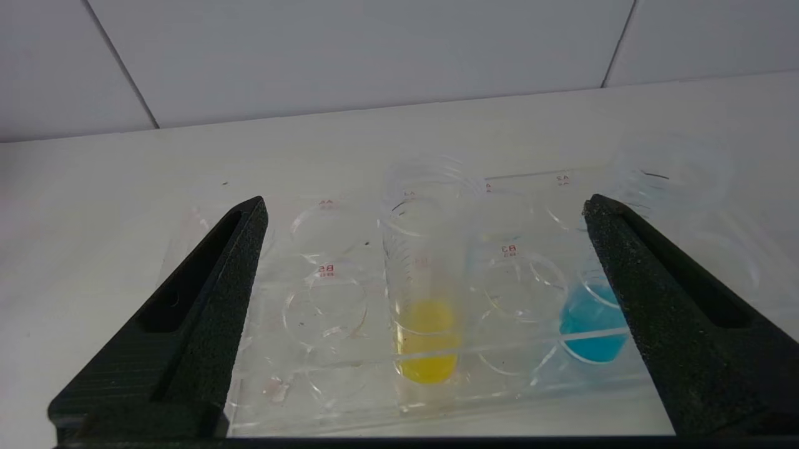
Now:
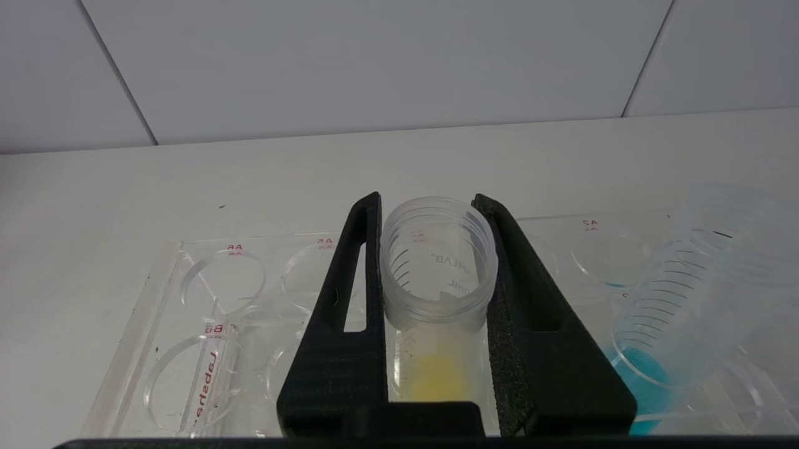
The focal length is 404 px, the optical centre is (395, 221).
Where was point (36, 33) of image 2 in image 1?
[29, 21]
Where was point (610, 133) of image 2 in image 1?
[584, 104]
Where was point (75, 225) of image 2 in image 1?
[79, 206]
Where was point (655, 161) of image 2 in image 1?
[625, 129]
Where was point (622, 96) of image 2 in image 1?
[595, 69]
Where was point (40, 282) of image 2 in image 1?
[53, 260]
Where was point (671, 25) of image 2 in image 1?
out of view
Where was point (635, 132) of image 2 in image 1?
[607, 102]
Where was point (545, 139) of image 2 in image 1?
[523, 111]
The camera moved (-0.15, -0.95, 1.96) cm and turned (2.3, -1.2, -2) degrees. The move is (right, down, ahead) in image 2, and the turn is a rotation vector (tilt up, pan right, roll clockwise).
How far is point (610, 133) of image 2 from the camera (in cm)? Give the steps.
Same point in image 1: (584, 104)
Lens distortion: small
With the camera's turn undone = (584, 104) rotated by (-2.3, 1.2, 2) degrees = (596, 127)
Parallax in x = 596 - 610 = -14 px
Pixels from centre = 596 - 395 = 201 px
Depth = (focal length * move right - pixels from centre * move ahead) / parallax = (404 * (-0.15) - 201 * 1.96) / (-14) = (-60.6 - 393.96) / (-14) = -454.56 / (-14) = 32.5 cm
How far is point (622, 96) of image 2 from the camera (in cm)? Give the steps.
Same point in image 1: (595, 69)
Lens distortion: small
With the camera's turn undone = (595, 69) rotated by (-2.3, 1.2, 2) degrees = (608, 93)
Parallax in x = 608 - 622 = -14 px
Pixels from centre = 608 - 395 = 213 px
Depth = (focal length * move right - pixels from centre * move ahead) / parallax = (404 * (-0.15) - 213 * 1.96) / (-14) = (-60.6 - 417.48) / (-14) = -478.08 / (-14) = 34.1 cm
